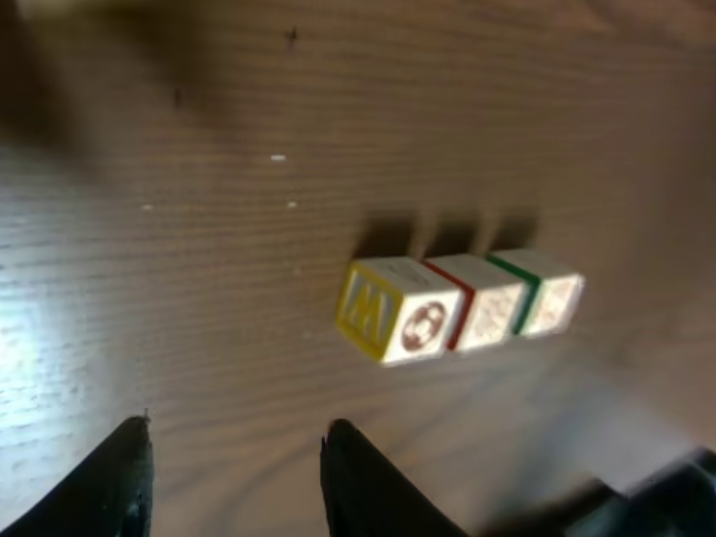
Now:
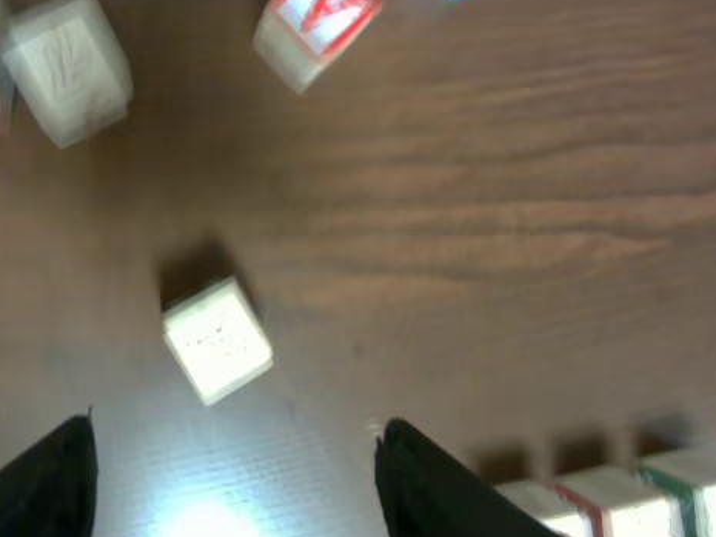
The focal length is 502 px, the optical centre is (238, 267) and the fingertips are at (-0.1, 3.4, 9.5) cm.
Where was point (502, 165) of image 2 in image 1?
out of view
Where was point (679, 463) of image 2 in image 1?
[522, 259]
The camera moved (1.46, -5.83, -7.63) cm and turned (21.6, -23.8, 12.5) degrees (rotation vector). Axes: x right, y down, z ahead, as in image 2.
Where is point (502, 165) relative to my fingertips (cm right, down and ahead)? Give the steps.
In image 1: out of view, so can't triangulate
Depth by eye ≈ 22.5 cm
Right of the camera = (x − centre x) × depth ÷ focal length = (502 − 238) × 22.5 ÷ 502 = 11.8 cm
Down from the camera = (y − centre y) × depth ÷ focal length = (165 − 267) × 22.5 ÷ 502 = -4.6 cm
From the fingertips = (right, down, depth) − fingertips = (11.8, -4.6, 22.5) − (-0.1, 3.4, 9.5) = (11.9, -8.0, 13.0) cm
Between the fingers? no
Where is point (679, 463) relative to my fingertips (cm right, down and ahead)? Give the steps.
In image 1: (522, 259)
Lens distortion: small
Corrected for the turn = (522, 259) rotated by (-21.6, 23.8, -12.5) degrees = (954, 372)
Disparity in x = 954 − 679 = 275 px
Pixels from centre = 954 − 238 = 716 px
Depth = (focal length × move right − pixels from centre × move ahead) ÷ disparity = (502 × 1.46 − 716 × (-7.63)) ÷ 275 = (732.92 − (-5463.08)) ÷ 275 = 6196 ÷ 275 = 22.5 cm
Right of the camera ≈ 20.0 cm
Down from the camera ≈ 8.9 cm
From the fingertips = (right, down, depth) − fingertips = (20.0, 8.9, 22.5) − (-0.1, 3.4, 9.5) = (20.1, 5.5, 13.0) cm
Between the fingers? no
